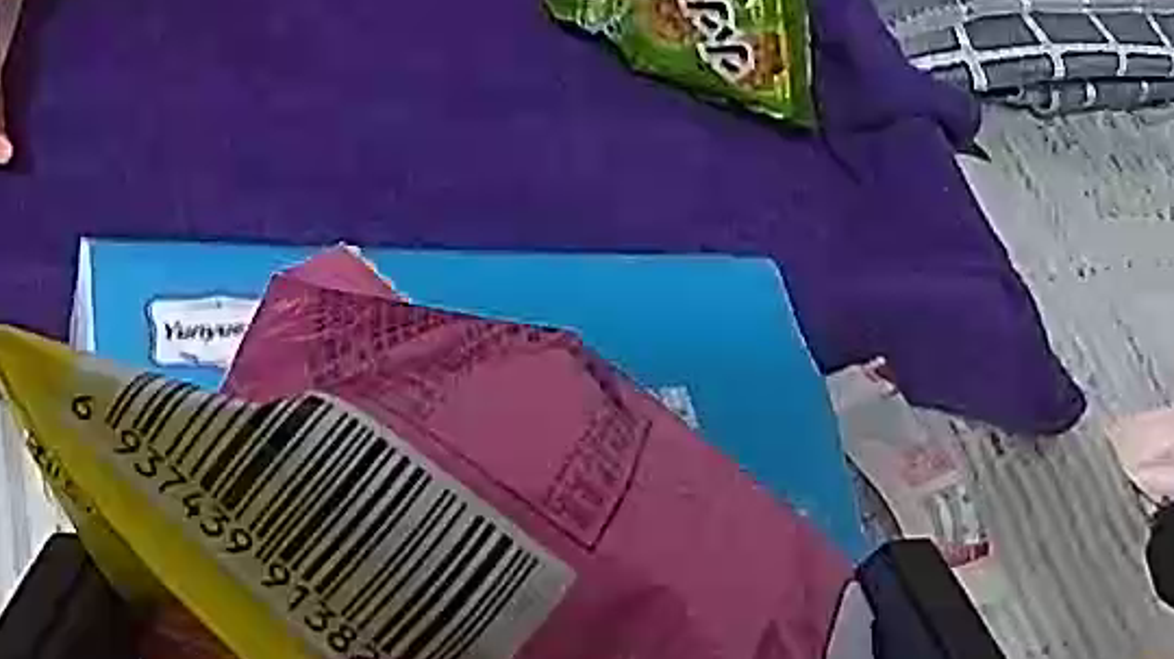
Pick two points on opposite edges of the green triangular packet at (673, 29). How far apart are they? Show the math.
Real size ≈ 6.4 cm
Endpoints: (598, 44), (807, 5)
Apparent size = √((807 − 598)² + (44 − 5)²) = 213 px
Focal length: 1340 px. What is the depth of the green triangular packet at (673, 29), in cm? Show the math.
Distance from the camera = focal length × real size ÷ apparent size = 1340 × 6.4 ÷ 213 = 40.3 cm
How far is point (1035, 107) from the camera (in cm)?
48.0
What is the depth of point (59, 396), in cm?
10.3
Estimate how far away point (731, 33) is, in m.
0.39
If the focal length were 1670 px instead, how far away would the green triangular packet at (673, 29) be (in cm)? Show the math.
Distance from the camera = focal length × real size ÷ apparent size = 1670 × 6.4 ÷ 213 = 50.2 cm
